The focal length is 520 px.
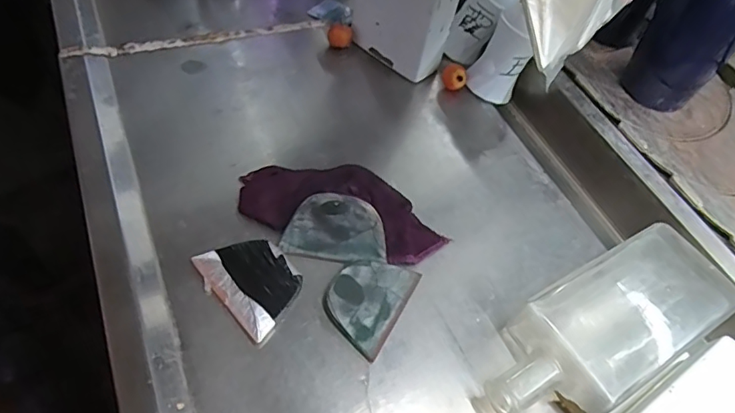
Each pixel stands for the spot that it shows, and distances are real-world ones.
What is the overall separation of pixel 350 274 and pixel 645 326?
22.2 cm

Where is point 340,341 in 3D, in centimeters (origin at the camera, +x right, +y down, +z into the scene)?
(-2.0, 10.1, 39.1)

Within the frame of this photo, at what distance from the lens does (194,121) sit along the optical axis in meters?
0.513

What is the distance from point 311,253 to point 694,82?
0.441 meters

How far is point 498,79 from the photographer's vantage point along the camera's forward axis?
1.863 feet

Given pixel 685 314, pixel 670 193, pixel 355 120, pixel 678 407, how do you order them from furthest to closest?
pixel 355 120
pixel 670 193
pixel 685 314
pixel 678 407

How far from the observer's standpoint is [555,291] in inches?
15.39

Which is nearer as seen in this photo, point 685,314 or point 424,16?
point 685,314

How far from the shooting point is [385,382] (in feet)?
1.234

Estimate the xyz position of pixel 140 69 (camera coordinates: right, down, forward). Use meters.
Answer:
(-0.240, -0.144, 0.549)

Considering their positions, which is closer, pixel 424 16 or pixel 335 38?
pixel 424 16

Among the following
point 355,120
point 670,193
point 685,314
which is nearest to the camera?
point 685,314

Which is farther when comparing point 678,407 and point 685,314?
point 685,314

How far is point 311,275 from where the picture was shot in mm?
423

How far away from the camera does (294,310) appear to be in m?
0.400

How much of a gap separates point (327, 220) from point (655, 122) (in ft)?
1.236

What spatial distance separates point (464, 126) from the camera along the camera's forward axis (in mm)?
564

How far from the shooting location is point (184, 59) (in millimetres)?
557

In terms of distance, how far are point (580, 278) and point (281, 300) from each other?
0.757 ft

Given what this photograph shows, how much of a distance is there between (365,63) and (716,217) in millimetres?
387

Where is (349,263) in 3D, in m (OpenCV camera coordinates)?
(-0.015, 0.046, 0.425)

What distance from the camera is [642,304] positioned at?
0.391 meters

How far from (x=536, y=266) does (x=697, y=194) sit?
17.9 cm
